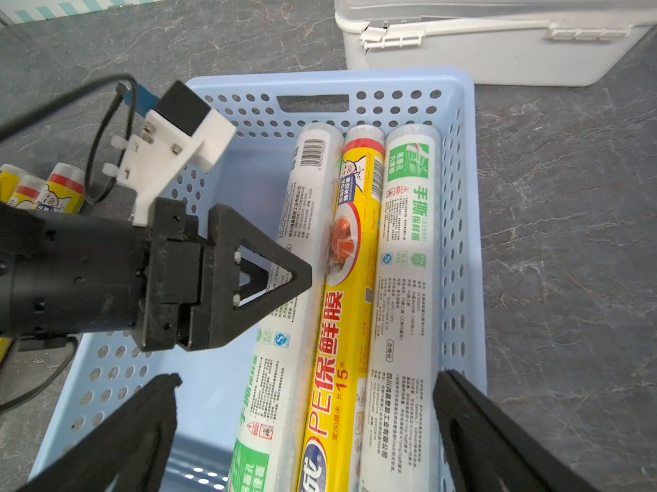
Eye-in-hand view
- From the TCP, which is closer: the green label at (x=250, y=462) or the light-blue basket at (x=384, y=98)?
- the green label
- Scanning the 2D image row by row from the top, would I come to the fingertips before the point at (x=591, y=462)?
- yes
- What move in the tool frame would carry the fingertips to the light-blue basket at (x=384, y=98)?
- right: 6.8 cm, up: 8.3 cm and forward: 20.2 cm
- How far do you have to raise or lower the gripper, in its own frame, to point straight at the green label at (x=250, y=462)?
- down: 11.7 cm
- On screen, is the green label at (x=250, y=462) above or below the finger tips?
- below
